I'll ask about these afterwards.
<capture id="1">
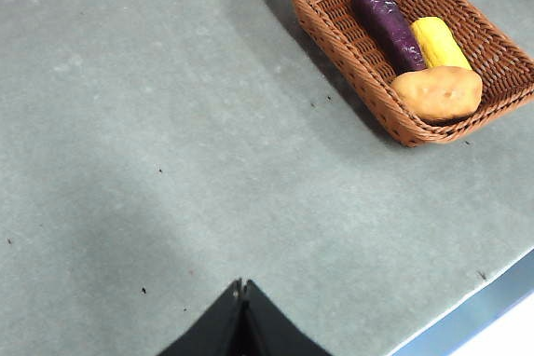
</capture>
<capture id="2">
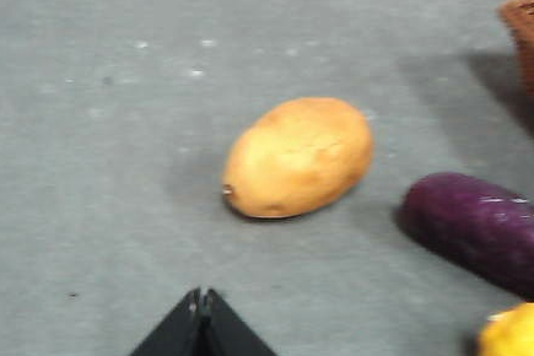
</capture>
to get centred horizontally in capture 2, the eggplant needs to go left.
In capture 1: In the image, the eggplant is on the right.
